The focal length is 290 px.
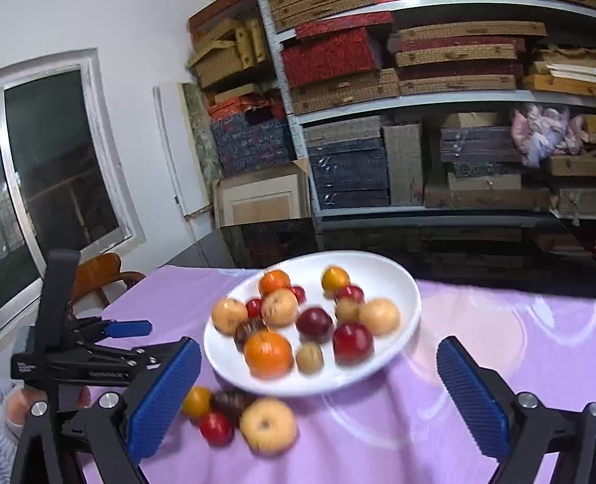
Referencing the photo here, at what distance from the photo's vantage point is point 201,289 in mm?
514

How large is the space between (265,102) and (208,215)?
85.4 cm

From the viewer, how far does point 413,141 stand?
3.923 ft

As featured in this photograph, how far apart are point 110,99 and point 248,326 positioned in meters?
1.571

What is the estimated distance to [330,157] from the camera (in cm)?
141.3

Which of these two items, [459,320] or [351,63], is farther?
[351,63]

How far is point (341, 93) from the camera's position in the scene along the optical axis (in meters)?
1.201

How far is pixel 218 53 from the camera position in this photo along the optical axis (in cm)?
145.3

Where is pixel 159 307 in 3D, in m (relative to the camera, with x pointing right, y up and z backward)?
(-0.263, -0.120, -0.490)

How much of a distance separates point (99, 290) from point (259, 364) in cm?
118.7

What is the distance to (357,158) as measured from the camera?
1347 millimetres

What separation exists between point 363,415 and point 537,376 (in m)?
0.166

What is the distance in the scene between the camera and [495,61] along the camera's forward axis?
831 millimetres

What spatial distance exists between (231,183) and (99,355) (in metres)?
1.579

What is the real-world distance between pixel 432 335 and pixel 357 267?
0.150 m

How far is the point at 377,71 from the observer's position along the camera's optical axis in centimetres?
108.2

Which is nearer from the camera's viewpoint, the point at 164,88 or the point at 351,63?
the point at 351,63

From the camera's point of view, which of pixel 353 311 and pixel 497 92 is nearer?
pixel 353 311

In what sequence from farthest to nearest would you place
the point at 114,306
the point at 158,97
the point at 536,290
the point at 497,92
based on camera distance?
the point at 158,97, the point at 497,92, the point at 114,306, the point at 536,290

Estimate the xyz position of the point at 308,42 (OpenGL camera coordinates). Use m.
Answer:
(0.029, 0.912, -1.081)

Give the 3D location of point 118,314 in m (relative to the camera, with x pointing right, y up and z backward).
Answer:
(-0.382, -0.145, -0.506)

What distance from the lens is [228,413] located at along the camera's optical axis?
20.5cm

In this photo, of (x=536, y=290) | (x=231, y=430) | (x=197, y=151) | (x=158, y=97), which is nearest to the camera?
(x=231, y=430)
